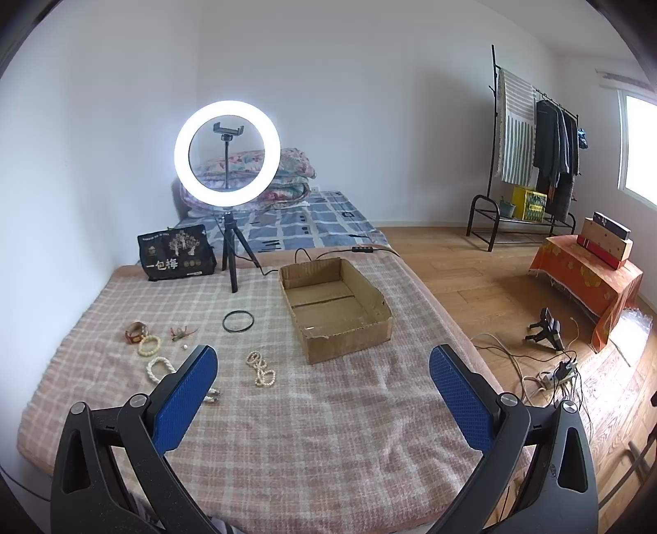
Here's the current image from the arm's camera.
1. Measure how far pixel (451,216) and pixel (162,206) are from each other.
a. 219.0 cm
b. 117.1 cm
a
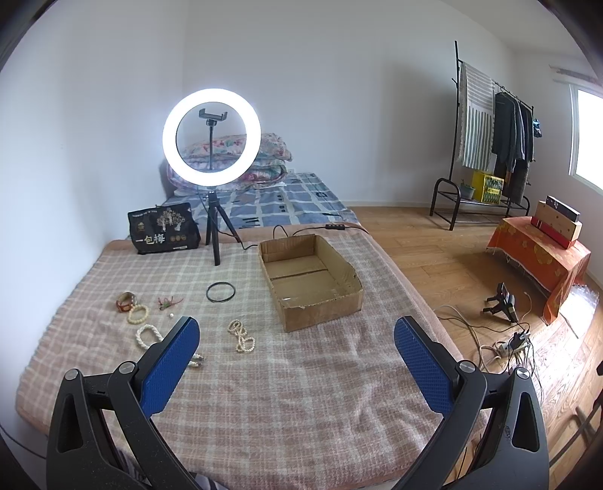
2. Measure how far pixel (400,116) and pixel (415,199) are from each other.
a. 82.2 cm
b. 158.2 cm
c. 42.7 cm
a
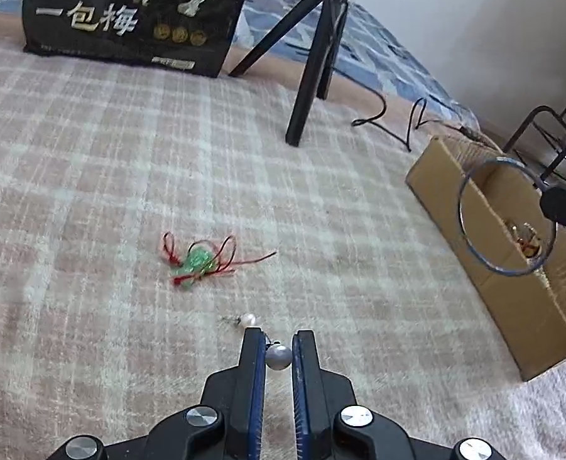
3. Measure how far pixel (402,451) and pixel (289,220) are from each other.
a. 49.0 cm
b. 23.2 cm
b
